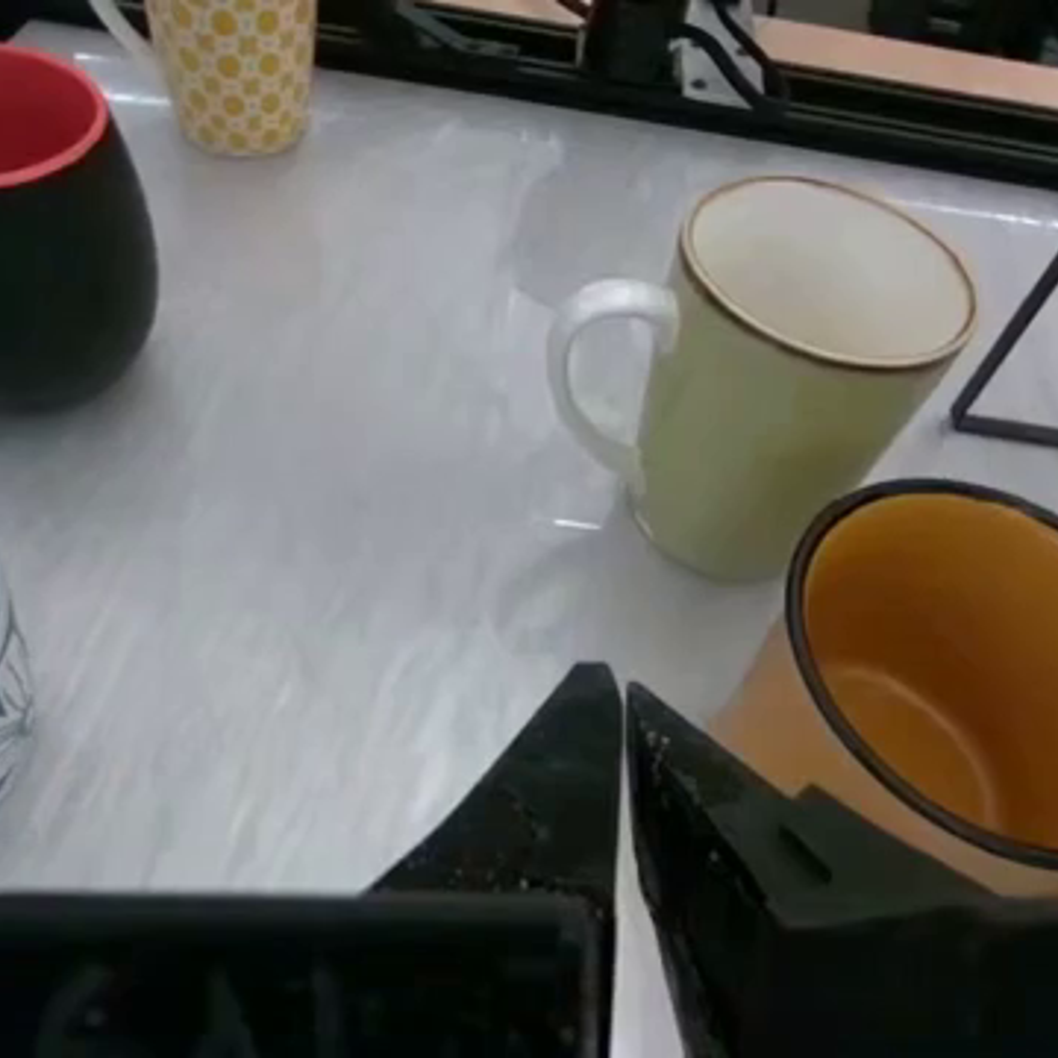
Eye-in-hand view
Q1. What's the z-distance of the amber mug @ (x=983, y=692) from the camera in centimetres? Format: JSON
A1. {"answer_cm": 29.9}

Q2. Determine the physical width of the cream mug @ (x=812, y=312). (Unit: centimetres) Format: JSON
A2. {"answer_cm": 8.5}

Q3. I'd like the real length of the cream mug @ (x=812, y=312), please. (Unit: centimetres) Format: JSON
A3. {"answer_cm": 12.7}

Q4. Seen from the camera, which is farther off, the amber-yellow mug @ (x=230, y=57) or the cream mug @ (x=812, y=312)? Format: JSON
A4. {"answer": "amber-yellow mug"}

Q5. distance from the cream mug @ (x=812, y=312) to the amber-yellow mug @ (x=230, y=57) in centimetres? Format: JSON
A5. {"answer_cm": 32.6}

